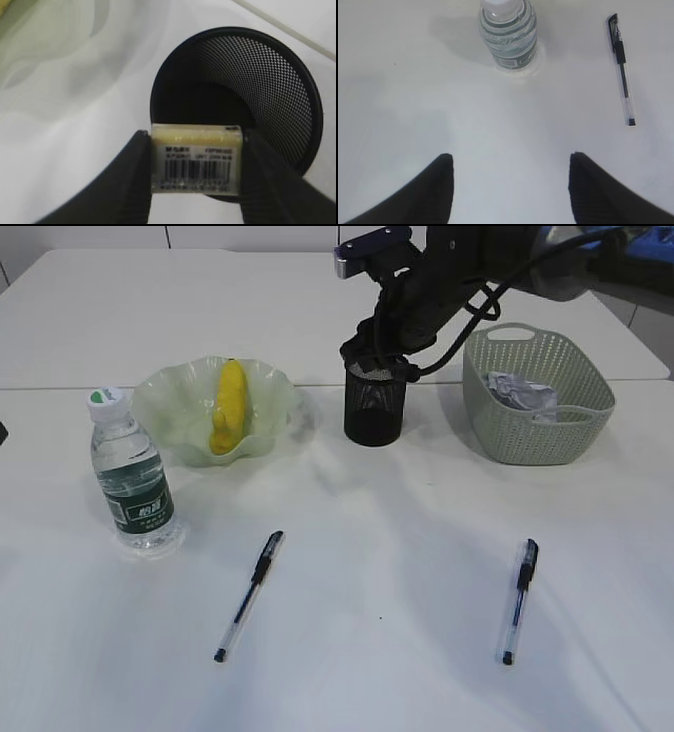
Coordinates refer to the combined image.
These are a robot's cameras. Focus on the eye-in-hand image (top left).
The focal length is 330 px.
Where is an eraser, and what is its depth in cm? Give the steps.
Position in the image: (196, 158)
Edges: (194, 193), (196, 125)
Apparent size = √((196 − 194)² + (193 − 125)²) = 68 px
Real size ≈ 2.3 cm
Distance from the camera = focal length × real size ÷ apparent size = 330 × 2.3 ÷ 68 = 11.2 cm
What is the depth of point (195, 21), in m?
0.284
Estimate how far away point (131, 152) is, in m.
0.098
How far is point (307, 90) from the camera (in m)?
0.166
